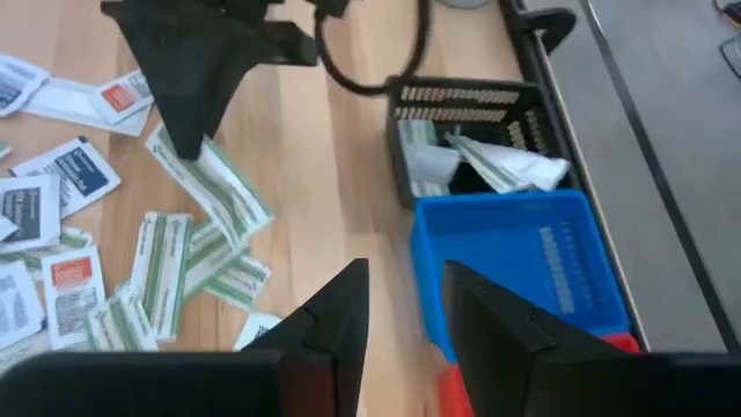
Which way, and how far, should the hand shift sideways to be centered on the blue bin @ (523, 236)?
From here, 129 mm to the right.
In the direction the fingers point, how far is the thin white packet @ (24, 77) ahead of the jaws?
That'd be 204 mm.
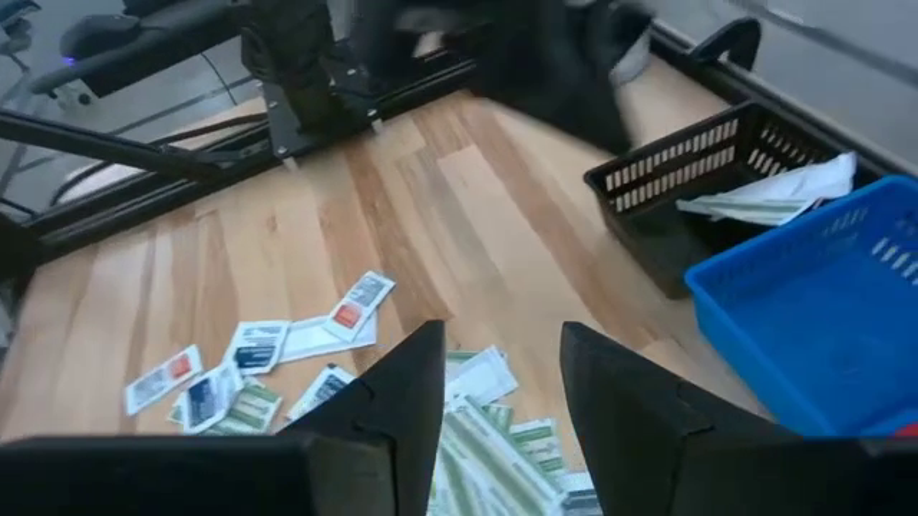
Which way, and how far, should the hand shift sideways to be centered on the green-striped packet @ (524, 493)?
From here, 27 mm to the right.
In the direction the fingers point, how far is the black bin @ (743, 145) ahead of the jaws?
That'd be 284 mm.
